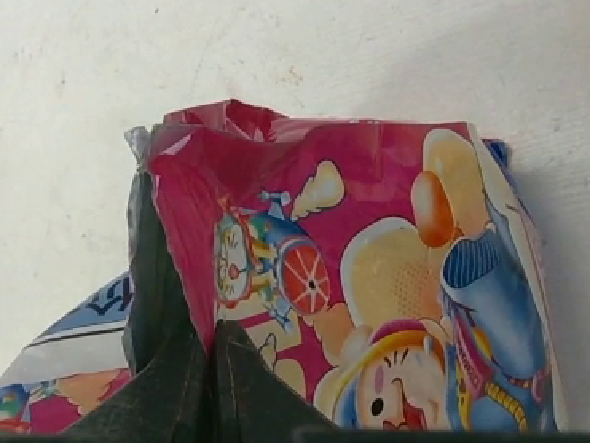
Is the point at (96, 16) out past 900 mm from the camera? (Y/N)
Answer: N.
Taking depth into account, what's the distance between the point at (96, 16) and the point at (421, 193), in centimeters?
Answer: 42.2 cm
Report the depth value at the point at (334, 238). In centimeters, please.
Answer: Looks like 20.3 cm.
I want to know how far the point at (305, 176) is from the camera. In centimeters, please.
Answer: Roughly 20.2 cm.
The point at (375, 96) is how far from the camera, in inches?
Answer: Looks like 17.1 in.
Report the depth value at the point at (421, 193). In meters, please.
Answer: Close to 0.246 m.
